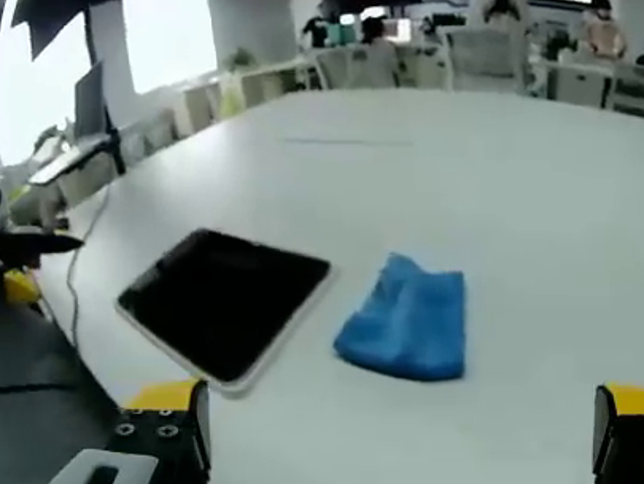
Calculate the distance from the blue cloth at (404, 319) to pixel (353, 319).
40 millimetres
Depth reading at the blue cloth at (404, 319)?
240 millimetres
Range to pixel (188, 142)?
950 millimetres
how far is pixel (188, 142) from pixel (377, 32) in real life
1937 millimetres
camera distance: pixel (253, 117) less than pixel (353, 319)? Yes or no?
no
